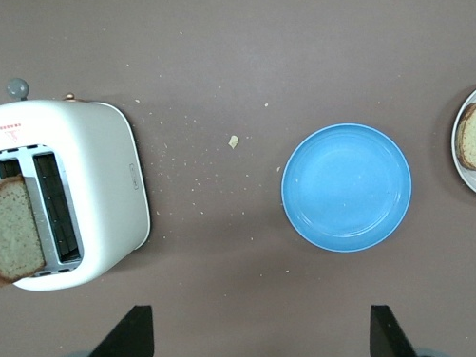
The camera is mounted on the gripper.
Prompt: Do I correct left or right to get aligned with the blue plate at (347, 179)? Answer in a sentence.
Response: Relative to the gripper, the blue plate at (347, 179) is on the right.

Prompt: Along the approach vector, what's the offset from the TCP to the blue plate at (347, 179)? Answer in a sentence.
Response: The approach depth from the fingertips to the blue plate at (347, 179) is about 0.418 m.

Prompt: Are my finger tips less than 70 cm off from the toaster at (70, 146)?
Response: Yes.

